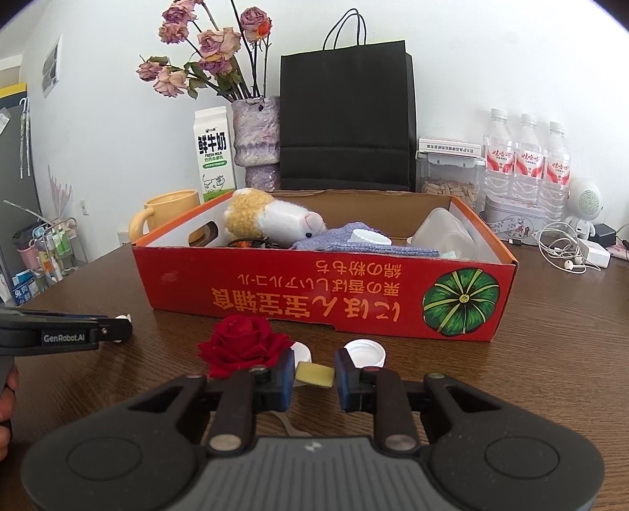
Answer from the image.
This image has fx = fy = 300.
| range pixel [305, 305] to the white cap seen at [364, 353] (inches) | 2.3 |
| camera range to pixel [525, 491] (inches) | 1.2 |
| distance from camera to the small yellowish bottle seen at [314, 374] (inches) | 5.1 |
| proximity winner pixel [494, 207] vs pixel [95, 374] | pixel [95, 374] |
| depth of pixel [305, 305] (inches) | 8.9 |
| distance the small yellowish bottle seen at [314, 374] to pixel [494, 207] (inches) | 16.9 |
| the white cap seen at [364, 353] depth from viewpoint (inches) | 7.7 |
| pixel [294, 111] depth from viewpoint (inches) | 20.8 |
